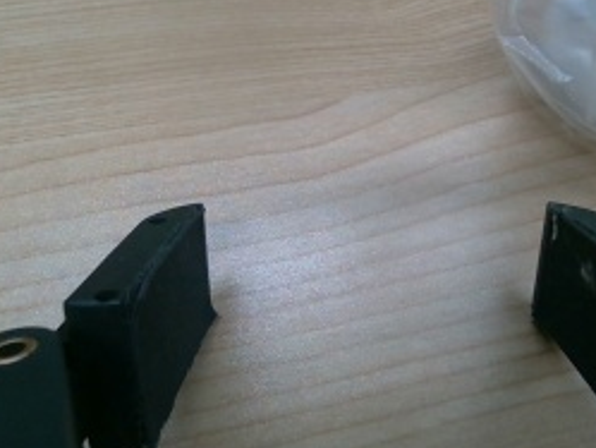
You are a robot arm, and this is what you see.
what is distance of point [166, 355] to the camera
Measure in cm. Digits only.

7.3

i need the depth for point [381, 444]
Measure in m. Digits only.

0.094

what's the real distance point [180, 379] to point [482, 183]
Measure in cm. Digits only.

7.9

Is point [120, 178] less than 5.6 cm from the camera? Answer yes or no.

no

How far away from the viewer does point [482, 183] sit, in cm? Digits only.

11.9

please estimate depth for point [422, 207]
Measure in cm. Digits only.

11.6

